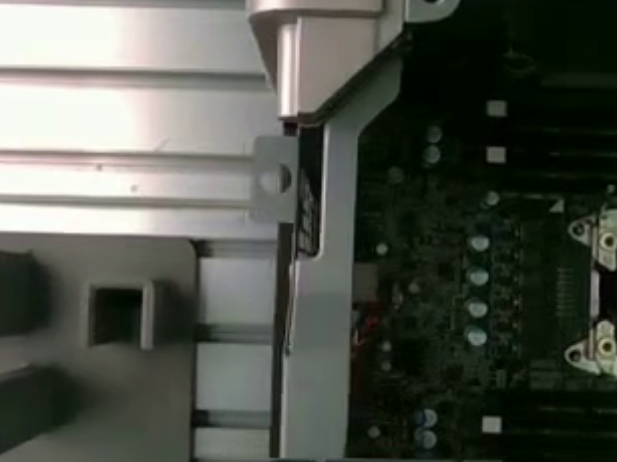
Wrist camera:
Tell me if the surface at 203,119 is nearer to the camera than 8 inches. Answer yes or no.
No
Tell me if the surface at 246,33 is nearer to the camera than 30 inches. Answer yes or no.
Yes
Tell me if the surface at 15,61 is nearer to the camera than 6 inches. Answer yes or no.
No
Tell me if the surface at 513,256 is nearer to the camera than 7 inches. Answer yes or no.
No
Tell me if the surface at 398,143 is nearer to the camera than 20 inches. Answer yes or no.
Yes
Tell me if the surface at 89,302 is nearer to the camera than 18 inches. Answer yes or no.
Yes
